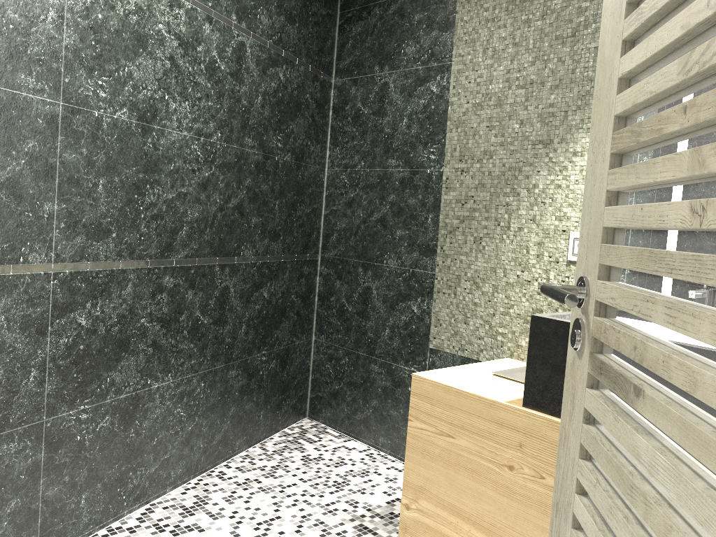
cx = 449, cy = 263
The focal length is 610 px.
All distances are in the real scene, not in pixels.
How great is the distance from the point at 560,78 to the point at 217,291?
1.92 metres

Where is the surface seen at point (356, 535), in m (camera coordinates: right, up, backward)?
(-0.39, -1.14, -2.57)

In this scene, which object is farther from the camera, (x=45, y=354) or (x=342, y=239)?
(x=342, y=239)

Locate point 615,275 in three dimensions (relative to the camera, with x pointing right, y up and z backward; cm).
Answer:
(29, -2, -107)

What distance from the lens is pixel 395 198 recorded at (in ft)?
11.4

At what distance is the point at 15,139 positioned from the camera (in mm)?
1929

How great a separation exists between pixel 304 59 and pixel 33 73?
1.74m

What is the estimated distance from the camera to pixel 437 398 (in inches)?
92.8

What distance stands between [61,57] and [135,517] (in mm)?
1824

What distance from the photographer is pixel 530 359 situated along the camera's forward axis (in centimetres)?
210

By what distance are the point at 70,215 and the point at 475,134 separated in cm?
181

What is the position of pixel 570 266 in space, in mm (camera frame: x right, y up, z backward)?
(534, -12, -2706)

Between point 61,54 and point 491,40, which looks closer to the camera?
point 61,54

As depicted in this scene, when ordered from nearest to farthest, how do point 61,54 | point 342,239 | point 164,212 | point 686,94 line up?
point 686,94 < point 61,54 < point 164,212 < point 342,239

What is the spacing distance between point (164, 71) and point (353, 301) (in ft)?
5.54

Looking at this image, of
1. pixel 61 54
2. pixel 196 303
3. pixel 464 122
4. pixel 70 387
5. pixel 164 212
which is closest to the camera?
pixel 61 54

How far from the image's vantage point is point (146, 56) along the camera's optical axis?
241cm

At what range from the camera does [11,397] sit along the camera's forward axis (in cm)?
201

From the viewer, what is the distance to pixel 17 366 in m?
2.01

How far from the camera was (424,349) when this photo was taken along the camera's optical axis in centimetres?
331

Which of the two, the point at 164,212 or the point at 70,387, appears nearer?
the point at 70,387

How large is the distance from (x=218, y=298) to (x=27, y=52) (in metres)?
1.37

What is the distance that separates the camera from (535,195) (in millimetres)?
2840
